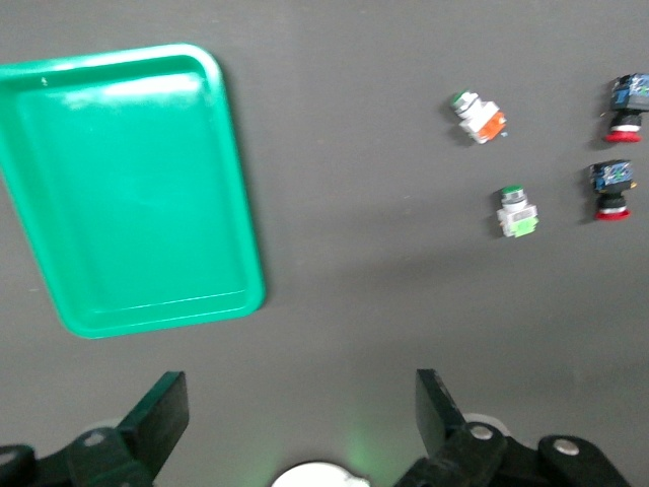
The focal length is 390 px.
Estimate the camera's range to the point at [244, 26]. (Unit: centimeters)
44.0
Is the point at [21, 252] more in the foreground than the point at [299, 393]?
yes
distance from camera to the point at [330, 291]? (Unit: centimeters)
55.0
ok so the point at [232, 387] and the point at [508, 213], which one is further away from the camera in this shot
point at [232, 387]
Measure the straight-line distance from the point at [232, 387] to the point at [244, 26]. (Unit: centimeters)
48.4
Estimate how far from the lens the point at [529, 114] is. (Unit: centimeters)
49.3
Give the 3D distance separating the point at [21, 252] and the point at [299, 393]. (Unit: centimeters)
42.4
